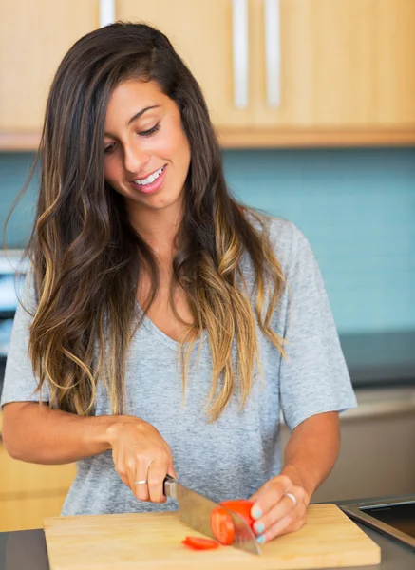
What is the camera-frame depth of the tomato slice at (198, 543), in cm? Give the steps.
Edge pixels: (181, 542), (219, 546)
Actual size across the line of sight ~ 4.9 cm
Apparent size = sqrt((219 - 181)**2 + (546 - 542)**2) = 38 px
Focal length ~ 830 px
Distance = focal length * actual size / apparent size = 830 * 4.9 / 38 = 107.0 cm
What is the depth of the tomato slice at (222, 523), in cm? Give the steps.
Edge pixels: (220, 506), (224, 545)
Actual size across the line of sight ~ 5.1 cm
Apparent size = sqrt((224 - 220)**2 + (545 - 506)**2) = 39 px
Distance = focal length * actual size / apparent size = 830 * 5.1 / 39 = 108.5 cm
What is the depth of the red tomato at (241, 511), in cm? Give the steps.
Edge pixels: (220, 502), (252, 527)
Actual size across the line of sight ~ 5.4 cm
Apparent size = sqrt((252 - 220)**2 + (527 - 502)**2) = 41 px
Distance = focal length * actual size / apparent size = 830 * 5.4 / 41 = 109.3 cm
